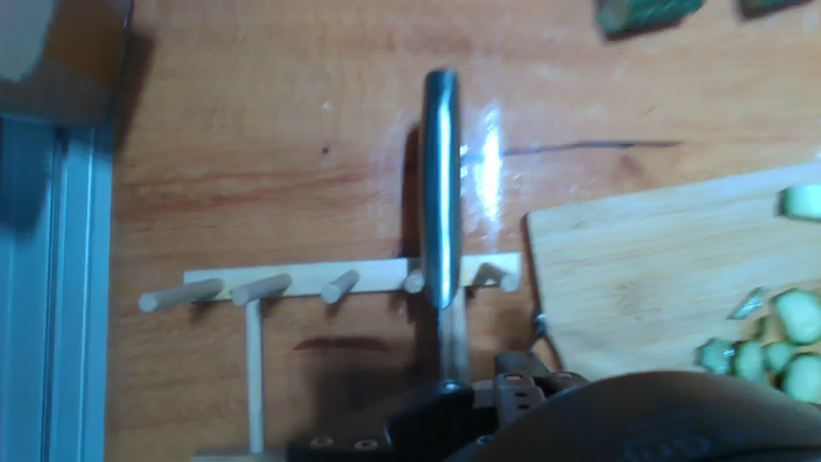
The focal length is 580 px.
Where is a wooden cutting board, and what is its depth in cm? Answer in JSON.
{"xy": [654, 257], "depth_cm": 36.5}
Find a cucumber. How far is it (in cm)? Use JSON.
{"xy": [797, 302], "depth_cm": 36.0}
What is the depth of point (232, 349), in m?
0.384
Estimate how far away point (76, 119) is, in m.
0.360
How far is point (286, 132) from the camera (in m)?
0.384
